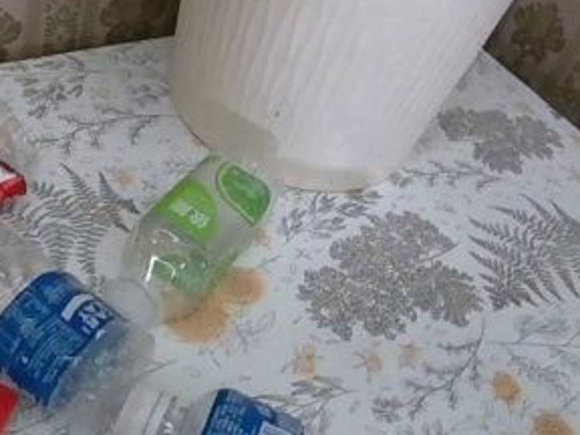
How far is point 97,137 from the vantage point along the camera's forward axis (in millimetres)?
588

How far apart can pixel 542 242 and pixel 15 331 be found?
439 mm

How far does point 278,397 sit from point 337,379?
0.04 meters

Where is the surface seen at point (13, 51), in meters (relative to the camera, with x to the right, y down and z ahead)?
(-0.229, -0.137, 0.619)

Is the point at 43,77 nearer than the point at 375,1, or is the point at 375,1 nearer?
the point at 375,1

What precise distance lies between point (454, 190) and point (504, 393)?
19.0 centimetres

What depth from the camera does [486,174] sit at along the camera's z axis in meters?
0.71

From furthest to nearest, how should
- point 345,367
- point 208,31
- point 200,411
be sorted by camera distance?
1. point 208,31
2. point 345,367
3. point 200,411

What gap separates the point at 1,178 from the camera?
492 mm

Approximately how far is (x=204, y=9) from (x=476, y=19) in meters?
0.19

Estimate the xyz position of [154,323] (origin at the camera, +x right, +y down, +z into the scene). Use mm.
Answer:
(-85, 65, 489)

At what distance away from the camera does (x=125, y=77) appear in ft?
2.12

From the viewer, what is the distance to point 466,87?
0.80 metres

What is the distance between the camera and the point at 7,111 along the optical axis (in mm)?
574

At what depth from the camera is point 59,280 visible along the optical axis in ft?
1.37

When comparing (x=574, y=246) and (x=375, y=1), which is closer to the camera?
(x=375, y=1)

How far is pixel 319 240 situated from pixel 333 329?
76 millimetres

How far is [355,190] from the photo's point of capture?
2.100 ft

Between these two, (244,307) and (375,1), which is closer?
(375,1)

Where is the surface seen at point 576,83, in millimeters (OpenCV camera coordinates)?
(306, -146, 874)

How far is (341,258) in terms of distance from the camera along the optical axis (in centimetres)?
58.5

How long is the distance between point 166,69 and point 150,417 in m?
0.35

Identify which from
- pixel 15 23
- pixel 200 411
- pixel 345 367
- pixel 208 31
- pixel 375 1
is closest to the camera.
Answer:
pixel 200 411
